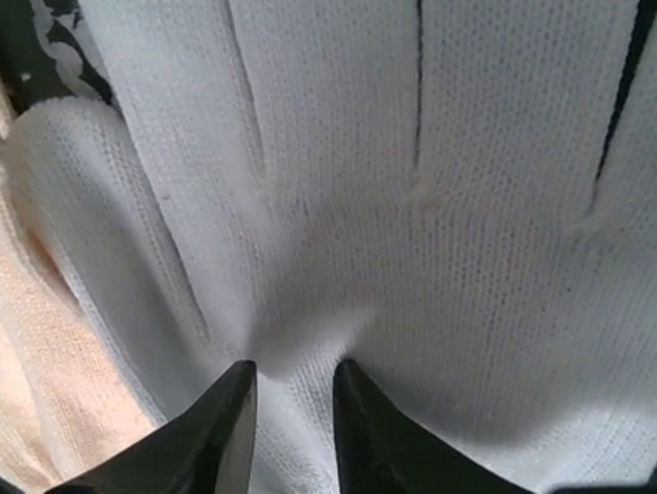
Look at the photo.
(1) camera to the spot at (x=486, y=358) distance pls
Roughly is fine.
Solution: 124 millimetres.
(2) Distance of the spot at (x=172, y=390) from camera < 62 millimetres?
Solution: No.
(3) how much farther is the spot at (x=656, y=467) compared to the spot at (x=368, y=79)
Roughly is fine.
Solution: 32 millimetres.
